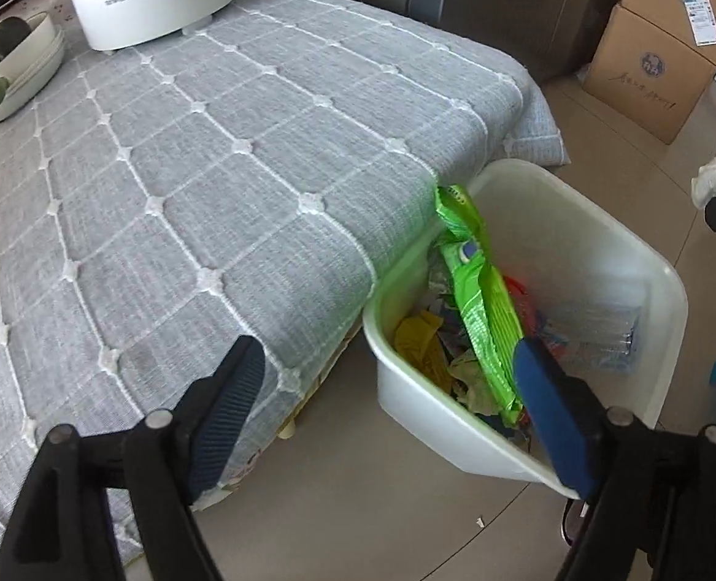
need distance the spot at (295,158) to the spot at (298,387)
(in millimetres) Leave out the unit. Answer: 137
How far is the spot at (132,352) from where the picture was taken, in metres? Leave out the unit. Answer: 0.16
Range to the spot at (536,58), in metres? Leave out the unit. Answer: 0.65
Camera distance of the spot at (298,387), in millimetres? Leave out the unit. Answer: 194
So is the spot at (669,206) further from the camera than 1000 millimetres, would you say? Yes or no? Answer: no
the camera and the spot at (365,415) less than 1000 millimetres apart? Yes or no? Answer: yes
